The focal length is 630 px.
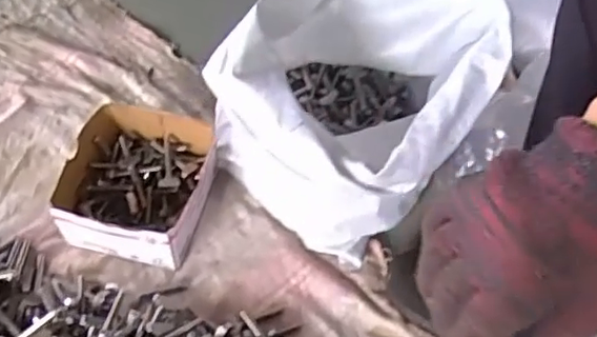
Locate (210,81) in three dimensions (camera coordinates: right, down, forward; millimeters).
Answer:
(-79, -78, 564)

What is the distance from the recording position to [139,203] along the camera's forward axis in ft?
2.26

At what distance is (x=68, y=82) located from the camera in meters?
0.82

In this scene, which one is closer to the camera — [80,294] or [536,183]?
[536,183]

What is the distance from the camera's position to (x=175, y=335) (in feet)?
2.03

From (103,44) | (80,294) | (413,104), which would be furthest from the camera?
(103,44)

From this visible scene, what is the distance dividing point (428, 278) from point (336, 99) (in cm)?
43.5

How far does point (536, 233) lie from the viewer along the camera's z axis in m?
0.29

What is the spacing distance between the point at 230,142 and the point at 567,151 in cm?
43.2

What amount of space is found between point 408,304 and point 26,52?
59.6 cm

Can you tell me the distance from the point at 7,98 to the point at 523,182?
27.48 inches

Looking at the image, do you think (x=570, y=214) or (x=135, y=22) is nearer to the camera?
(x=570, y=214)

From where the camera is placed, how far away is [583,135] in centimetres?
30.4

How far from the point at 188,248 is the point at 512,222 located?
45.9 cm

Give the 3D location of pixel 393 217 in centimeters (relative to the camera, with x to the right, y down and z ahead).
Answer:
(10.2, 5.2, 67.5)

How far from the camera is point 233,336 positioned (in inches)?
25.41

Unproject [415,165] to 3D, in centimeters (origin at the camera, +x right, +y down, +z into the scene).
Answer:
(9.6, -0.2, 51.8)

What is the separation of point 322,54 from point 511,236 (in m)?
0.43

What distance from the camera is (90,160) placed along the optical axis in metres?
0.70

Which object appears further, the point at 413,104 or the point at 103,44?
the point at 103,44

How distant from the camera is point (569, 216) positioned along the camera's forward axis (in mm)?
288

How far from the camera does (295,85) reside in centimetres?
78.0

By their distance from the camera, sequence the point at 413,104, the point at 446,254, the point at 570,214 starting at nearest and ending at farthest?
1. the point at 570,214
2. the point at 446,254
3. the point at 413,104
